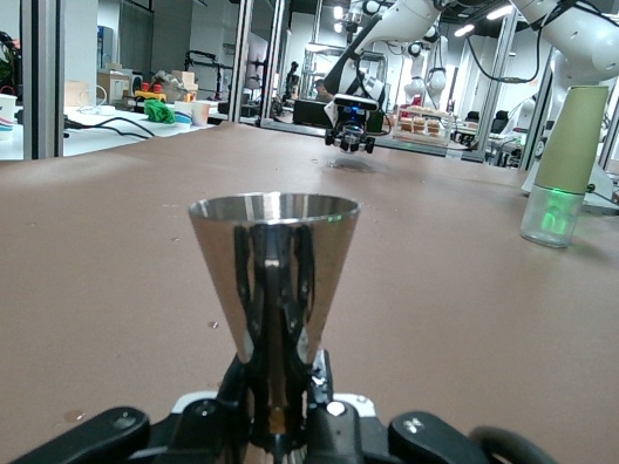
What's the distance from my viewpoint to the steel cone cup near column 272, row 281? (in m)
roughly 0.107 metres
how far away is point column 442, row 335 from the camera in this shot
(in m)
roughly 0.358 metres
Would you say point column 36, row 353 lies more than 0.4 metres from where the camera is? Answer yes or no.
no
